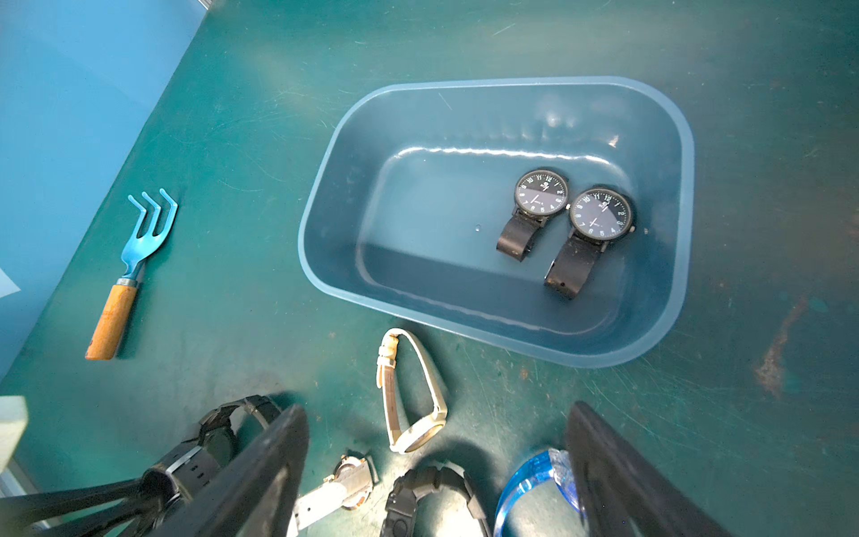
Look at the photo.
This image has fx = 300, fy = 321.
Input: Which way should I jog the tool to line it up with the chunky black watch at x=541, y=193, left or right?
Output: Right
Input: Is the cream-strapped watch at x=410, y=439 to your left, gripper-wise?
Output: Yes
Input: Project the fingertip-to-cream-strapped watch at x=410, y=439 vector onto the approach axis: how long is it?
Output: 6.4 cm
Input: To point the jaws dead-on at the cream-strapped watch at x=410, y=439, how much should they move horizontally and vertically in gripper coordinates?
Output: Left 1.2 cm / down 9.7 cm
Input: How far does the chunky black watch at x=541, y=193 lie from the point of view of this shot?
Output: 23.4 cm
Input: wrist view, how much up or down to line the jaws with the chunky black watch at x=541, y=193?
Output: Up 2.6 cm
